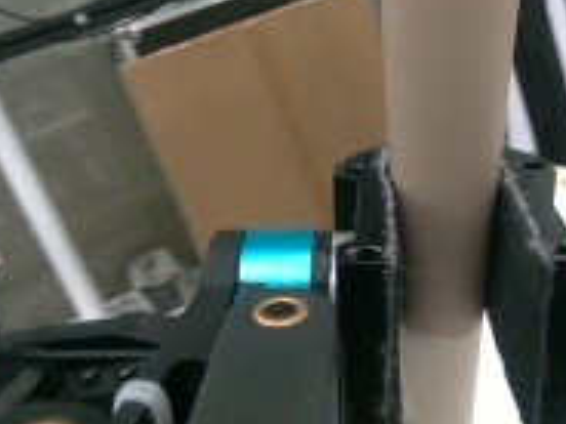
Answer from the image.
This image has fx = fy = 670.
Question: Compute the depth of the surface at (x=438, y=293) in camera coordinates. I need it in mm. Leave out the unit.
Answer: 99

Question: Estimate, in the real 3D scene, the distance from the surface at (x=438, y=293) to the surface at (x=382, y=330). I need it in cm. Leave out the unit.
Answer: 2.0

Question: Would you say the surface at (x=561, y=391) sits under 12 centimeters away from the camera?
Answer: Yep

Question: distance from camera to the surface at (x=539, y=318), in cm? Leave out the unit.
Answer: 8.1

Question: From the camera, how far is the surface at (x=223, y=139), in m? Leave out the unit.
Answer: 1.931

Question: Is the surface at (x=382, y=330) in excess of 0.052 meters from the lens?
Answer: Yep

